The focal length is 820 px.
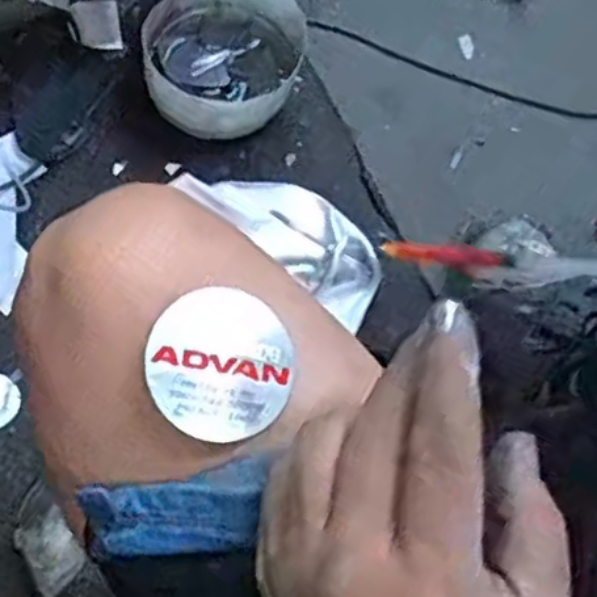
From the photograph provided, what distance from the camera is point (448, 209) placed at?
2.810ft

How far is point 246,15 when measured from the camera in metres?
0.827

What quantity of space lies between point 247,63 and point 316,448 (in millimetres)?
605

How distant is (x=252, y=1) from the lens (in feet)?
2.715

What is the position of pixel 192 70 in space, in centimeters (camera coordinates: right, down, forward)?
(-10.7, -23.2, 80.6)

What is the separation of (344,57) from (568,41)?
0.927 ft

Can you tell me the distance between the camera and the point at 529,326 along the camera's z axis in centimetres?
77.2

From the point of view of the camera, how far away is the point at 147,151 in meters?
0.822

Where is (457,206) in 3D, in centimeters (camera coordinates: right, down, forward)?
(15.6, -9.6, 85.9)

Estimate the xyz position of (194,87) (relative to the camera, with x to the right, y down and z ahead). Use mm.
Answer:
(-103, -212, 800)

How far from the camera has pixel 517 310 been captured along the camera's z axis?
782 mm

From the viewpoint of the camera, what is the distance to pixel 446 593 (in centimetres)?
25.3

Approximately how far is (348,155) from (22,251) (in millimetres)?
346

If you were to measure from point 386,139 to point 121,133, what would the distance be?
0.278 meters

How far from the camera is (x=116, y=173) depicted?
0.803 m

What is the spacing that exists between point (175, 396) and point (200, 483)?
0.122 feet

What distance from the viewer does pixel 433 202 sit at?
85.4cm

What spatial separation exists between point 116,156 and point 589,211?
18.83 inches
